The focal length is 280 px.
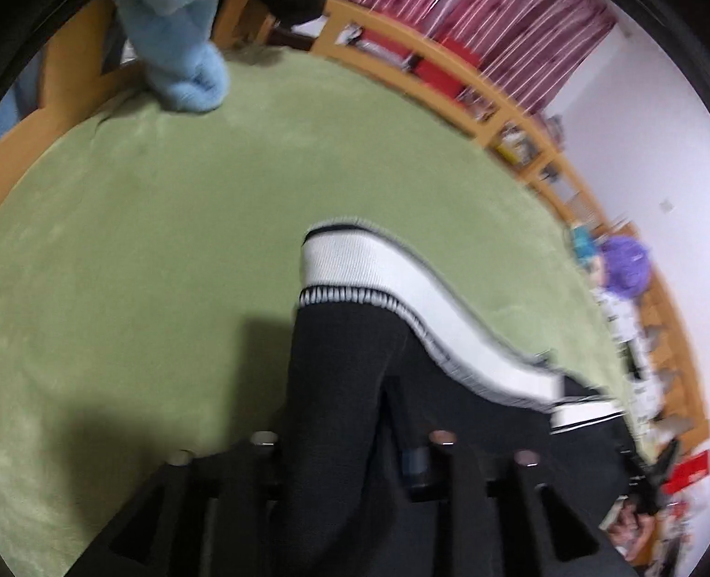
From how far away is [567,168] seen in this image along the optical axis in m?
0.895

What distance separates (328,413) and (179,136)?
13.02 inches

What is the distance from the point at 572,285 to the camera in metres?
0.697

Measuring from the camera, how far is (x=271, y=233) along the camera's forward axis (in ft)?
0.760

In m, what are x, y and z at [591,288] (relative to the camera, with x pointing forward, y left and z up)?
(0.946, -1.062, 0.026)

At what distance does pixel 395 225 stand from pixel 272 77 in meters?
0.462

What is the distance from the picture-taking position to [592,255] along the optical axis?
94.7 centimetres

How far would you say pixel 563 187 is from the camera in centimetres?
166.4

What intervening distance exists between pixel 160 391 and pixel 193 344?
1.47 inches

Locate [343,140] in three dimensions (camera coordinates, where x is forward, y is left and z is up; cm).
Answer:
(40.7, 1.7, 23.5)

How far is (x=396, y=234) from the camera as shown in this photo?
320 millimetres

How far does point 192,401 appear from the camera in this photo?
0.434 feet

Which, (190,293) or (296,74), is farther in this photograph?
(296,74)

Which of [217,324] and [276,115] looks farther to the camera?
[276,115]

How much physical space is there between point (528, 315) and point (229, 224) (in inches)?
17.05

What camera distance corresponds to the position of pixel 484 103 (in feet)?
6.037

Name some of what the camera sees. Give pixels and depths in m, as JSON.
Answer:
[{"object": "white cuff", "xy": [356, 268], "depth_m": 0.129}, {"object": "green blanket", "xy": [148, 250], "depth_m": 0.166}]

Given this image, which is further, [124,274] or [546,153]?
[546,153]
